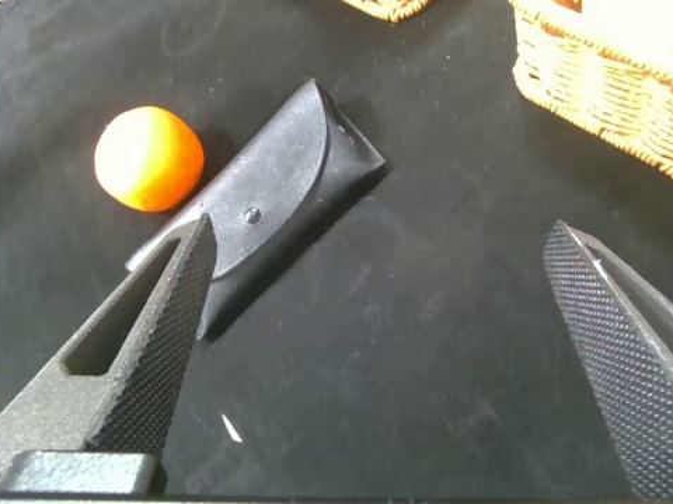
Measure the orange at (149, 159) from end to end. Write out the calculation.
True size ≈ 7.3 cm
Opposite edges: (106, 130), (192, 188)
Size in pixels = √((192 - 106)² + (188 - 130)²) = 104 px
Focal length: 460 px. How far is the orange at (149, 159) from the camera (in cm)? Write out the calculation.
Depth = focal length × true size / size in pixels = 460 × 7.3 / 104 = 32.3 cm
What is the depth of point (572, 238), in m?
0.113
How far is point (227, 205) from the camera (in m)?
0.280
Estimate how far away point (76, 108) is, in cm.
45.1
